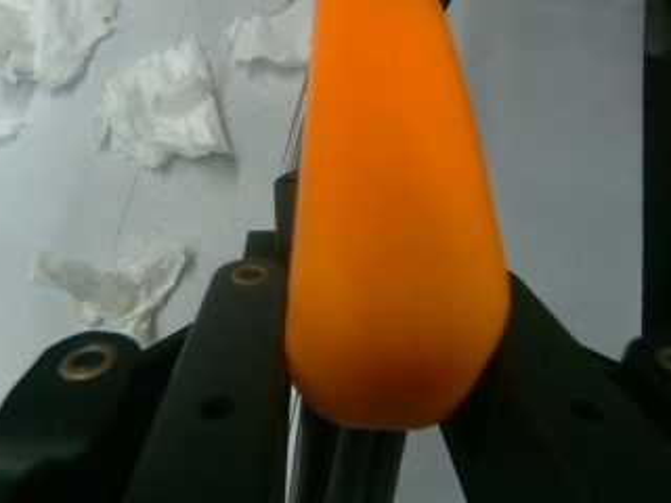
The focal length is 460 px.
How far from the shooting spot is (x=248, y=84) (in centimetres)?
19.3

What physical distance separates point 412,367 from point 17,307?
0.569ft

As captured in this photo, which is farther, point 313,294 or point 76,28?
point 76,28

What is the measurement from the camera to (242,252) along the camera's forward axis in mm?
175

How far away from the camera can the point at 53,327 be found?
169 mm

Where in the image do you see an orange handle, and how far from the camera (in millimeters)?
(391, 233), 68 millimeters

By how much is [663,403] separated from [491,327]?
24 millimetres

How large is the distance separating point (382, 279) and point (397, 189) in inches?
0.58

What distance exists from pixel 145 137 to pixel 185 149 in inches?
0.77

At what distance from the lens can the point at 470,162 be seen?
0.075 metres

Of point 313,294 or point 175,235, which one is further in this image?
point 175,235

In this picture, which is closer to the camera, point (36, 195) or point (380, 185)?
point (380, 185)

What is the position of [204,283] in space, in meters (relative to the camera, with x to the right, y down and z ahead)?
(-0.051, 0.013, 0.172)

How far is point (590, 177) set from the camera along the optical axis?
18.1 cm

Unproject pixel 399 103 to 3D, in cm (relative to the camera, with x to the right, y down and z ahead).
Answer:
(1.0, -2.4, 7.6)

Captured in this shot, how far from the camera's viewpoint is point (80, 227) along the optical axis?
0.179 metres

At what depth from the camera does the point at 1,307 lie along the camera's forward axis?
17.1cm

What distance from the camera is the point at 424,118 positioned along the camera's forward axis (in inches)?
2.96
